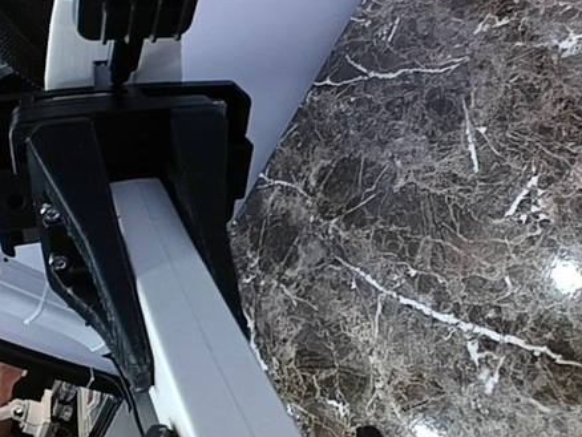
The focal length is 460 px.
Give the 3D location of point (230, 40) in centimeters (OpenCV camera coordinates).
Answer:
(-8.8, -26.6, 64.1)

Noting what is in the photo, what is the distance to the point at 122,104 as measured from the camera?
13.6 cm

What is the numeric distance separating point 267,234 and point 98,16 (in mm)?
501

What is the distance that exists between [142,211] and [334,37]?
0.65m

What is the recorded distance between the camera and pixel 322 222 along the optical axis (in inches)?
20.28

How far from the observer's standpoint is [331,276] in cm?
46.6

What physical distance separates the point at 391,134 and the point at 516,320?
0.826 ft

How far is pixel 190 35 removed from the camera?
615 millimetres

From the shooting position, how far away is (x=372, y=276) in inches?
16.51

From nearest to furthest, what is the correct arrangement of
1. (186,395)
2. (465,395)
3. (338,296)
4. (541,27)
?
(186,395) → (465,395) → (541,27) → (338,296)

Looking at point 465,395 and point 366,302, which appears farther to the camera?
point 366,302

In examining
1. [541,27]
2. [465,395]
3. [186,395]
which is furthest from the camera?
[541,27]

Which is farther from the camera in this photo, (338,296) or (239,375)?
(338,296)

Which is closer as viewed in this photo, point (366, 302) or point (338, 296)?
point (366, 302)

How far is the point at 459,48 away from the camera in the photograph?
0.43 metres

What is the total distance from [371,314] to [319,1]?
0.51 metres

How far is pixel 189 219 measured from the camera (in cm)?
12.3

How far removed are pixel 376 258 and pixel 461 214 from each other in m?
0.10

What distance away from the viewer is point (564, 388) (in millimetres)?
237

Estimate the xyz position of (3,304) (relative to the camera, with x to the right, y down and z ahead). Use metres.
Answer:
(-0.300, 0.091, 0.405)

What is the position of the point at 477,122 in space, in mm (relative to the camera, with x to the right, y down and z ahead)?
(168, -85, 380)

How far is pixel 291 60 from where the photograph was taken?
0.69m

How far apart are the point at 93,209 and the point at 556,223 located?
0.30 metres
